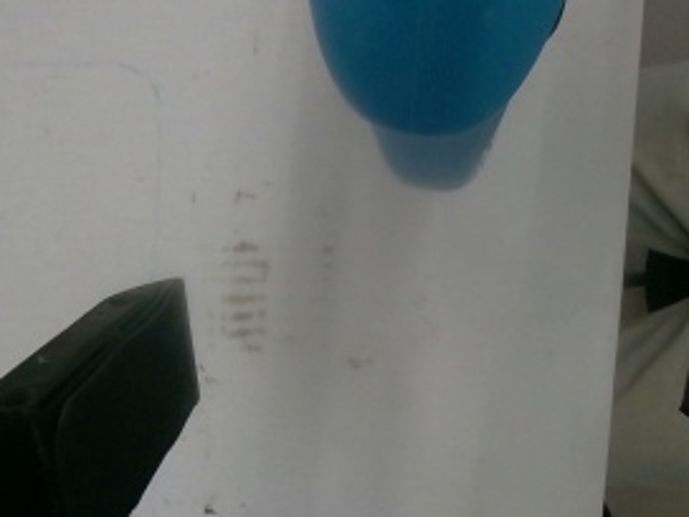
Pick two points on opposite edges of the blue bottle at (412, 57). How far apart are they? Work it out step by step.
True span: about 4.1 cm
Edge pixels: (325, 57), (535, 57)
Span in pixels = 535 - 325 = 210 px
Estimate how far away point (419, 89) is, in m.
0.104
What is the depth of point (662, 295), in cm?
55.1
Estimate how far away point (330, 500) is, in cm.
36.2
